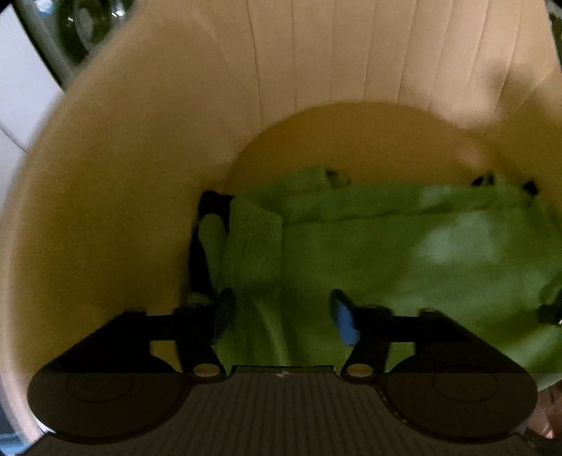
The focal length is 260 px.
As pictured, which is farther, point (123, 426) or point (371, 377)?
point (371, 377)

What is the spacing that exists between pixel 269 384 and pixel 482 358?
0.200ft

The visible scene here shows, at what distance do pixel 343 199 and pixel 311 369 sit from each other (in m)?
0.127

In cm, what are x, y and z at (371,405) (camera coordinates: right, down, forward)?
(2.0, 3.8, 4.6)

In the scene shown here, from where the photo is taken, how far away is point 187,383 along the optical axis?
53 mm

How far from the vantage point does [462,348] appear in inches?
2.31

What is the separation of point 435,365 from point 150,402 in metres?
0.071

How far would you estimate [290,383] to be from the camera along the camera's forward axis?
55 millimetres

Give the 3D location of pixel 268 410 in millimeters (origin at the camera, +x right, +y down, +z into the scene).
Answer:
(-3, 38, 46)

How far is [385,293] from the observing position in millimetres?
151

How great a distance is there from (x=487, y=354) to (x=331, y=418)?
0.052 metres

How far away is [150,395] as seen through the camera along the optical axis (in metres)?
0.046

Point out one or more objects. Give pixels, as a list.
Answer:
- cream chair (123, 193)

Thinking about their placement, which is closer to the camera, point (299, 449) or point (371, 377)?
point (299, 449)

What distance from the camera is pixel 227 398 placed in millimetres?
49

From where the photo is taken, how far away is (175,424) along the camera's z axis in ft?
0.128

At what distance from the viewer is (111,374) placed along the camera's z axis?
50mm

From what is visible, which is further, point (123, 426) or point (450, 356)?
point (450, 356)
